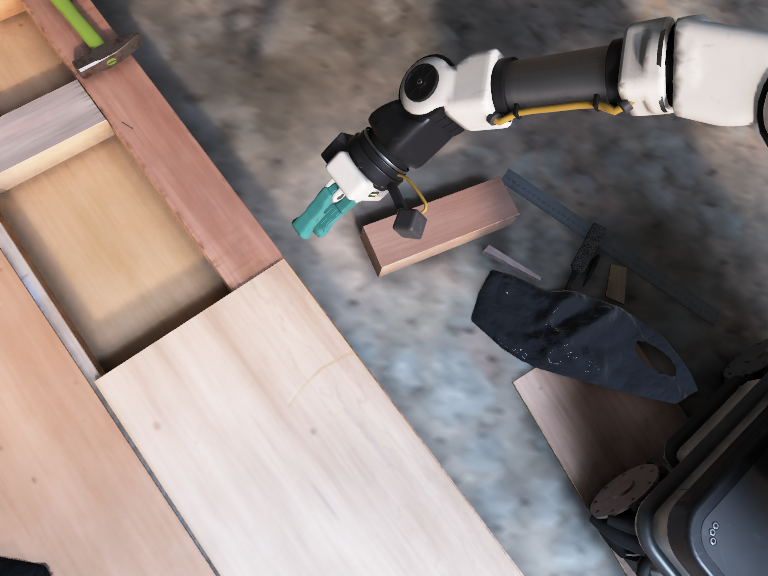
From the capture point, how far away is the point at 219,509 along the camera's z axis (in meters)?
0.657

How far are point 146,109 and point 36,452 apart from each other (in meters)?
0.474

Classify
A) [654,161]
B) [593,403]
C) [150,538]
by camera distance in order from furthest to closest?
[654,161]
[593,403]
[150,538]

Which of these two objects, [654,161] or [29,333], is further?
[654,161]

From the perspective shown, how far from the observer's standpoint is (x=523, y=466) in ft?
2.665

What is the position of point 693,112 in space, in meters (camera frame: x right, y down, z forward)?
(0.225, -0.128, 0.410)

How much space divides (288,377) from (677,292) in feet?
2.131

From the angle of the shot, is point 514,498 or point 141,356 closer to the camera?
point 141,356

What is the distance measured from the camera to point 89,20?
0.835 metres

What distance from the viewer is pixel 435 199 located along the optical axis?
3.023ft

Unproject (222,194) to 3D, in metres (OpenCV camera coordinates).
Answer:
(-0.224, -0.130, 0.783)

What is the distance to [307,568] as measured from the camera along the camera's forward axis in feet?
2.140

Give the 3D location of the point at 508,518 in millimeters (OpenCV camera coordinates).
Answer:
(174, 321, 787)

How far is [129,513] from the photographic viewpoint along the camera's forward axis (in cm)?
64.6

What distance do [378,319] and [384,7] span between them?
1.908 feet

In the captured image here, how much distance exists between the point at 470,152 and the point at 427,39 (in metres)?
0.235

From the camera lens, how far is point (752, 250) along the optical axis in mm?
979

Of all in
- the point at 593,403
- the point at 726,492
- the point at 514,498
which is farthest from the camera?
the point at 593,403

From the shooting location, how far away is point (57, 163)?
800 millimetres

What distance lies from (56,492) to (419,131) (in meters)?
0.567

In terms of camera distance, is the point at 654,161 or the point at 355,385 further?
the point at 654,161

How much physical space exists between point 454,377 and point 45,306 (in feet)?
1.817

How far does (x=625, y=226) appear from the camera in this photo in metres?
0.956
